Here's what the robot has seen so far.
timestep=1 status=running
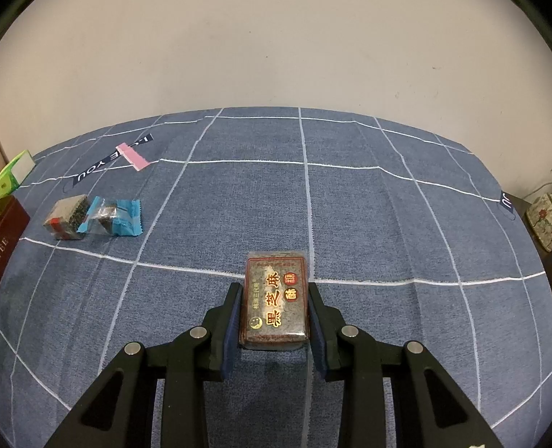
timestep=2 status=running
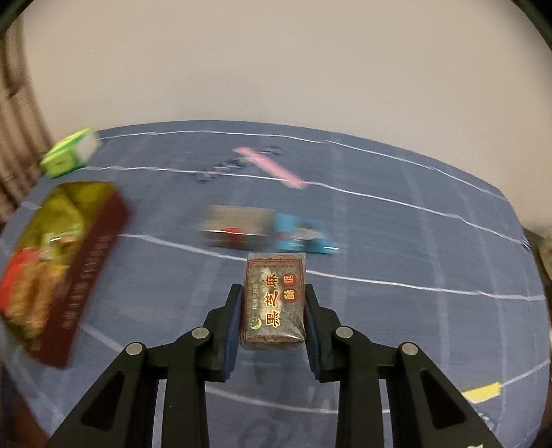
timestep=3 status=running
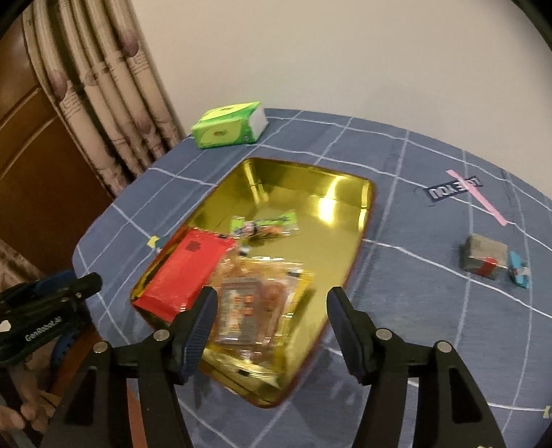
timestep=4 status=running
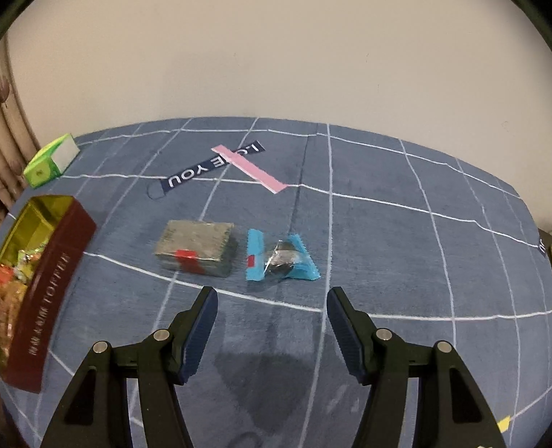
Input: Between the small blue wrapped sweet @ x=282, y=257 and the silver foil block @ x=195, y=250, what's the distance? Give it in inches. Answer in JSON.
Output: {"result_in": 2.5}
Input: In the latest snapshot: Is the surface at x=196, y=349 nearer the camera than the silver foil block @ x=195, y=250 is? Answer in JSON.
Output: {"result": true}
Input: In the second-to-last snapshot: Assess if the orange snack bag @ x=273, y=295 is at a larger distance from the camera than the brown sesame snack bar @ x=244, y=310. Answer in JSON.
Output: {"result": true}
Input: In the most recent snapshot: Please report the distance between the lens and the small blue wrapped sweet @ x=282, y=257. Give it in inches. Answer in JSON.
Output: {"result_in": 6.2}
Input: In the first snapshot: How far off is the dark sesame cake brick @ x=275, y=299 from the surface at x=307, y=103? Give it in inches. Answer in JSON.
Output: {"result_in": 12.8}
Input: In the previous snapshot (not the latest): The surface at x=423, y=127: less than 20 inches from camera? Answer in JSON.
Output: {"result": true}
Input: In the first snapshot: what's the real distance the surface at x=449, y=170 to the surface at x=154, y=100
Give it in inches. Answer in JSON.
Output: {"result_in": 19.5}
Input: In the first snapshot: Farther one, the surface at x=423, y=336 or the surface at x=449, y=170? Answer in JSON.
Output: {"result": "surface at x=449, y=170"}
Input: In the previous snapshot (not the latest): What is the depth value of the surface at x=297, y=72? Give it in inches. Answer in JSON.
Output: {"result_in": 16.7}
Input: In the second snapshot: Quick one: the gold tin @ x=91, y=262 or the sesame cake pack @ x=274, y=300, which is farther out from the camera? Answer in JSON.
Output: {"result": "gold tin"}
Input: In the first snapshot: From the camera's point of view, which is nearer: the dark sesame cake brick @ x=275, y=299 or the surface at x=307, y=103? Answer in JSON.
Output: {"result": "dark sesame cake brick @ x=275, y=299"}
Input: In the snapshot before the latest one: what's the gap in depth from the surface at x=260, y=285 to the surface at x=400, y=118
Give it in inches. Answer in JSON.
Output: {"result_in": 8.5}
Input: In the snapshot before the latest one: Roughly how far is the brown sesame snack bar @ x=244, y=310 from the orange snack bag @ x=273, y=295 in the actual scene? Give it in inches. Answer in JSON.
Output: {"result_in": 1.2}
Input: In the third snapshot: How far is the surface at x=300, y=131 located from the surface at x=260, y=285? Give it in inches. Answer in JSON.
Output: {"result_in": 14.0}
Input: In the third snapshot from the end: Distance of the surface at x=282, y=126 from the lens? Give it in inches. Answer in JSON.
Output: {"result_in": 15.8}
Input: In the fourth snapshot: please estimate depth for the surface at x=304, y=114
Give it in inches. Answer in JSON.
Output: {"result_in": 13.2}
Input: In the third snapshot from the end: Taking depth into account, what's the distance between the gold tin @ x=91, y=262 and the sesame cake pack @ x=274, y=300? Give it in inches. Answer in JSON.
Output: {"result_in": 8.8}
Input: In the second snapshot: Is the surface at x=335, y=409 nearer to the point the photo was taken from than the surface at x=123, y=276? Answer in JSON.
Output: {"result": true}
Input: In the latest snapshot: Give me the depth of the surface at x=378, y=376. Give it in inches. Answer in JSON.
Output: {"result_in": 2.0}
